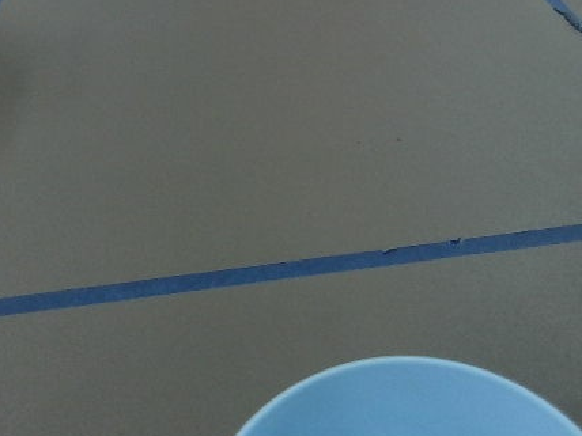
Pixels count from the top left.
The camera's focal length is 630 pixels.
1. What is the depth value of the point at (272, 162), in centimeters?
32.5
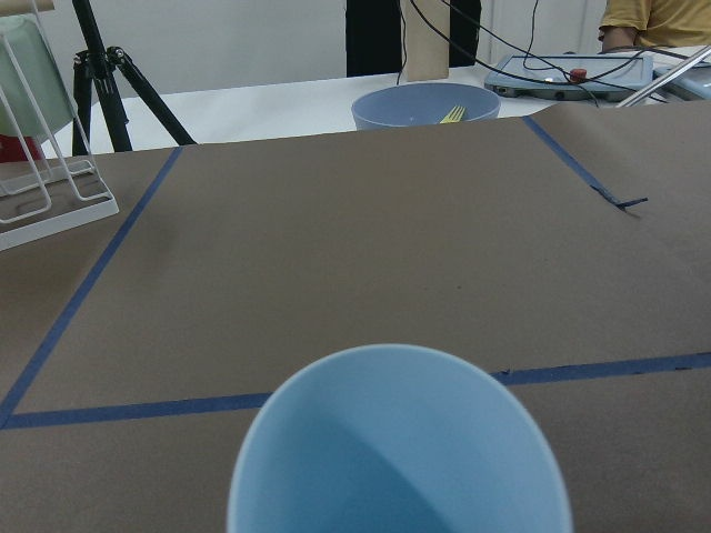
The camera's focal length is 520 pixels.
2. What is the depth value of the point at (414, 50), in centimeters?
109.7
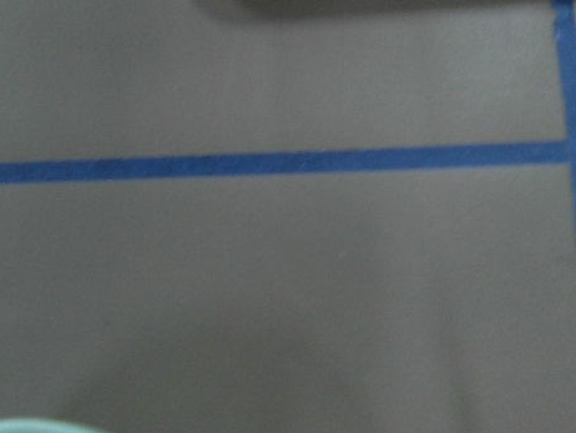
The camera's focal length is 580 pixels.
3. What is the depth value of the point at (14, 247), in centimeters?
25.1
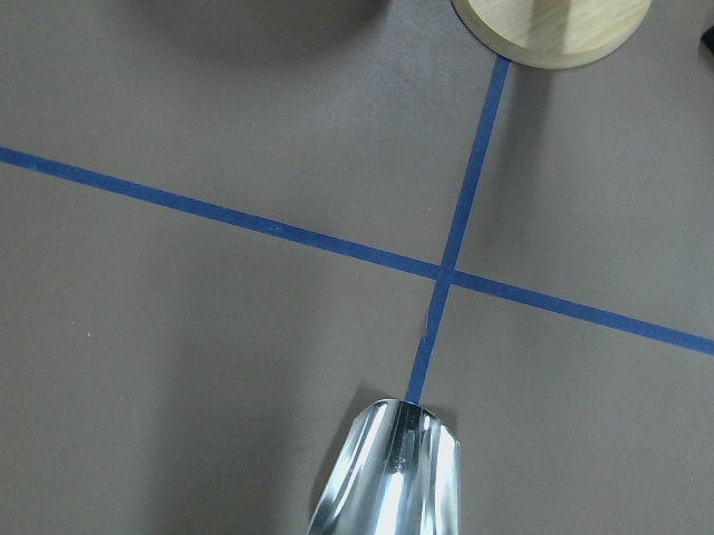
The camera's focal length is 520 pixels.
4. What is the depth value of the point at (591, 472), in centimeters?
34.6
